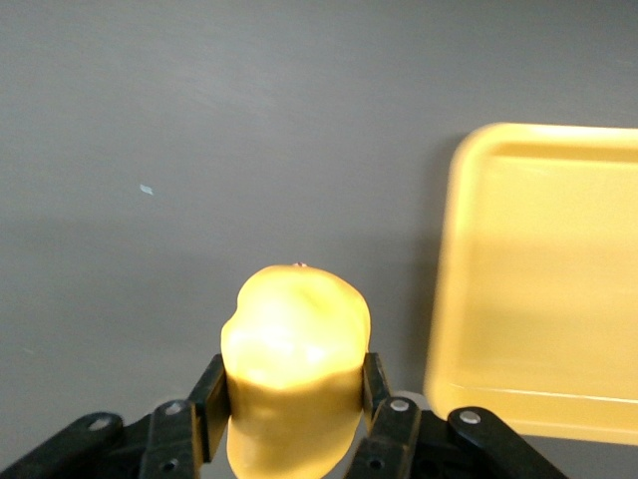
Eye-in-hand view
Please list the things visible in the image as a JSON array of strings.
["black gripper fingers", "lumpy yellow object", "yellow tray", "grey surface", "small pale speck"]

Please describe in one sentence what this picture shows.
A black two-fingered gripper holds a rounded, lumpy yellow object above a plain grey surface, with a yellow tray to the right.

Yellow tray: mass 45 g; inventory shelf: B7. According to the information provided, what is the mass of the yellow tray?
45 g

pixel (499, 241) further than 60 cm from cam
Reply YES or NO.
NO

How far apart, point to point, are the point located at (296, 349) and pixel (339, 15)? Use a full sentence.
A straight line from the point located at (296, 349) to pixel (339, 15) would be 27 cm long.

Would you say the point located at (296, 349) lies more than 30 cm from where the camera is? Reply YES or NO.
NO

depth of pixel (331, 412)
Use a full sentence.
The distance between the camera and pixel (331, 412) comes out to 15 cm.

